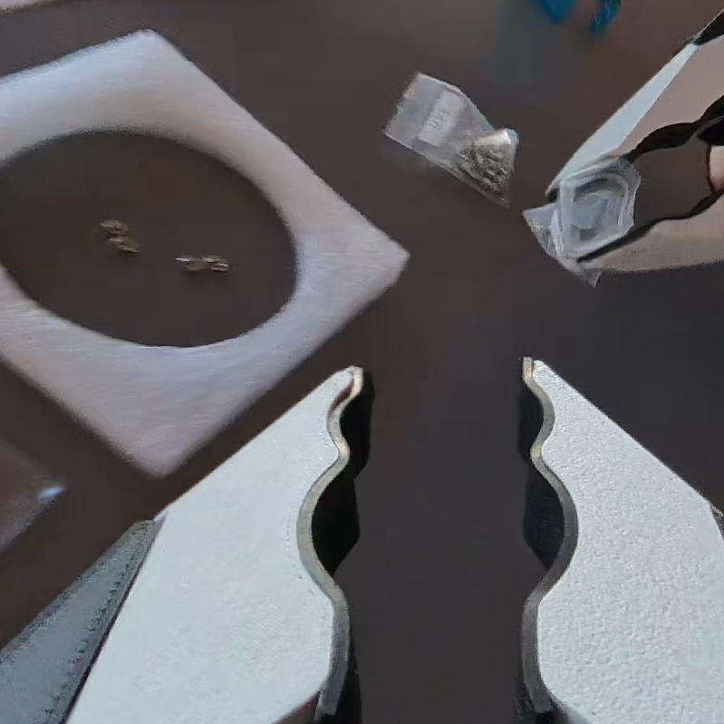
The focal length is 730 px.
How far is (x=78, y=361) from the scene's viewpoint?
0.643 feet

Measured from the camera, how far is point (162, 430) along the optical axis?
0.19 metres

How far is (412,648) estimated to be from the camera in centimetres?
19.5

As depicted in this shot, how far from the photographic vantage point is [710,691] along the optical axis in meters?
0.07

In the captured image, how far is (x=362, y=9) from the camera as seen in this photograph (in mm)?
359

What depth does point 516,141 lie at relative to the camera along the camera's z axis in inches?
12.92

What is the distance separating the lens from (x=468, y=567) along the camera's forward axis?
21.4cm

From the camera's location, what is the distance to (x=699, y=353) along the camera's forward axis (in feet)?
1.04

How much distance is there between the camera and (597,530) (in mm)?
87
